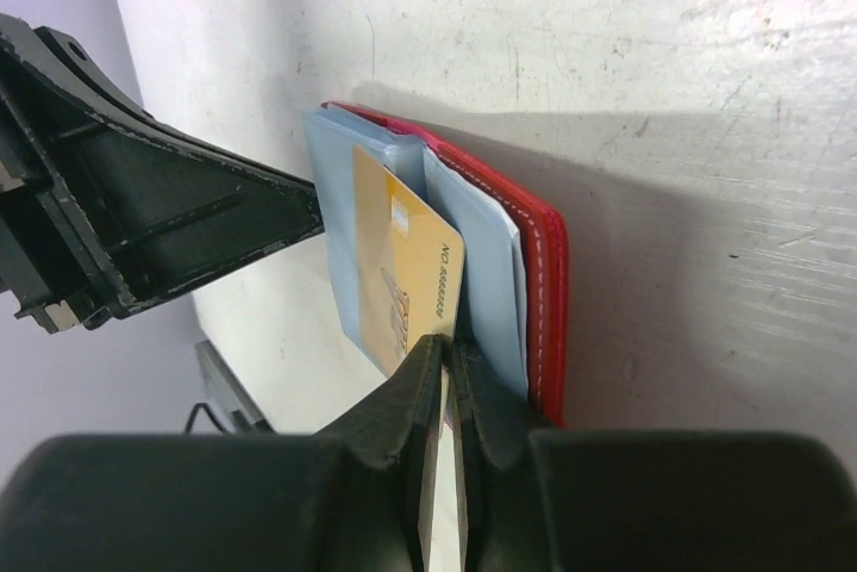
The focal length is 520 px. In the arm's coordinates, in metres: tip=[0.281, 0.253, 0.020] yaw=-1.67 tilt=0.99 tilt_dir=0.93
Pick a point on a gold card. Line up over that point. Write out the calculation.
Gold card: at (410, 247)
Spot straight below the gripper: (486, 332)
Gap right in the image ≈ -0.015 m
Gap up in the image ≈ 0.027 m
Image right, in the arm's axes = (cos(yaw), sin(yaw)) = (cos(-1.67), sin(-1.67)) = (-0.099, -0.995)
Image up, in the arm's axes = (-sin(yaw), cos(yaw)) = (0.995, -0.099)
Move = gap right · image right + gap up · image up = -0.015 · (-0.099, -0.995) + 0.027 · (0.995, -0.099) = (0.028, 0.012) m
New position = tip + move = (0.281, 0.253) + (0.028, 0.012) = (0.309, 0.265) m
Distance to move = √(0.028² + 0.012²) = 0.030 m
Lined up to begin with (within 0.02 m)? 0.030 ≥ 0.02, so no
